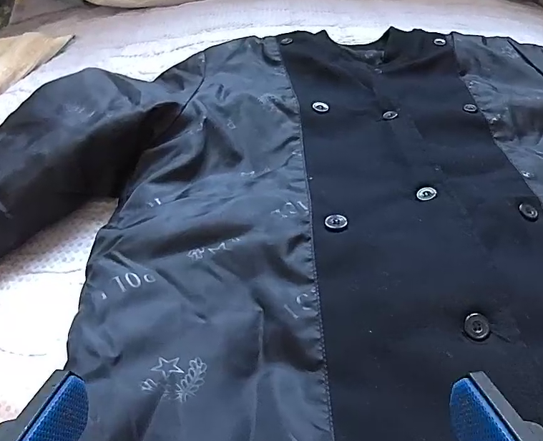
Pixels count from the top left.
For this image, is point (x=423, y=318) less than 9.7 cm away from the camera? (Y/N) N
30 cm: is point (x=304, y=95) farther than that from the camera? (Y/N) Y
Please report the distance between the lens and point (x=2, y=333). Looks like 26.0 cm.
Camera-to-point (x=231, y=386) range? Close to 21.6 cm.
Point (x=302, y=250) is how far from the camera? Point (x=302, y=250) sits about 27.6 cm away.
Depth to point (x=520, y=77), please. That's 40.9 cm.
